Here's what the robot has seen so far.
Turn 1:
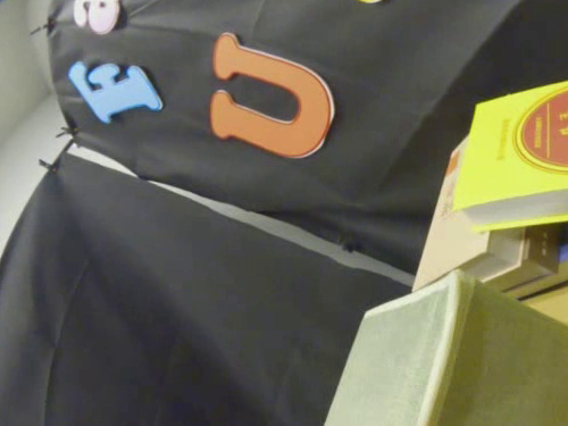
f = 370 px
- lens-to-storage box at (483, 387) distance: 130 mm.
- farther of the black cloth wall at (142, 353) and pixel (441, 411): The black cloth wall at (142, 353).
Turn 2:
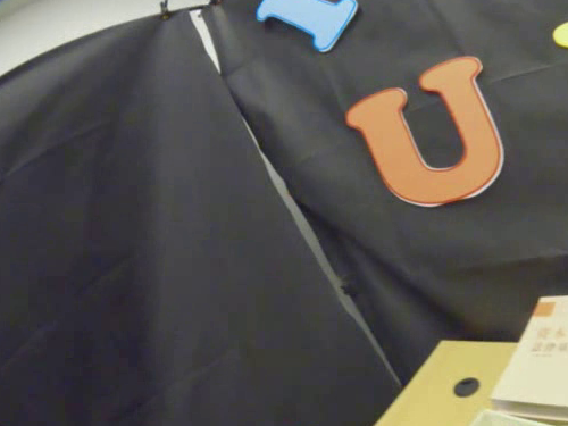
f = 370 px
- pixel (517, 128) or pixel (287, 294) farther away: Pixel (287, 294).
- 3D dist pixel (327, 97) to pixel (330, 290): 602 mm.
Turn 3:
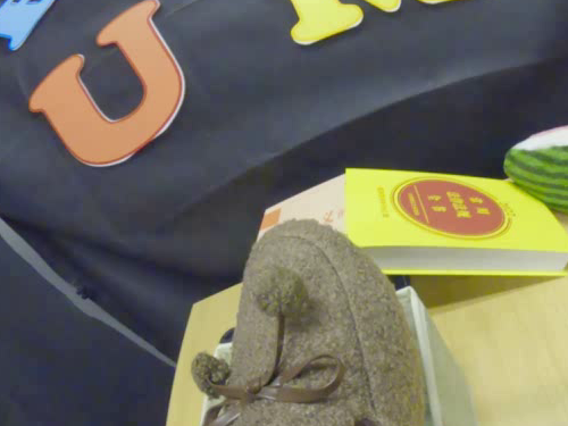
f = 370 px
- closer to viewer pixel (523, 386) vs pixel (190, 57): Pixel (523, 386).
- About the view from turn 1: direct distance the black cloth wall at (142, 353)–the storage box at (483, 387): 1085 mm.
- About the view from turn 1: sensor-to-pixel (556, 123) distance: 250 mm.
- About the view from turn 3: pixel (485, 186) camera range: 433 mm.
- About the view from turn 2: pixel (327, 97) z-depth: 899 mm.
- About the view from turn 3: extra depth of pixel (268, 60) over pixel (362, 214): 204 mm.
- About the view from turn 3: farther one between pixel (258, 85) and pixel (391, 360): Pixel (258, 85).
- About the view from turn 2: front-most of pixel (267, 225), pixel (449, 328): Pixel (449, 328).
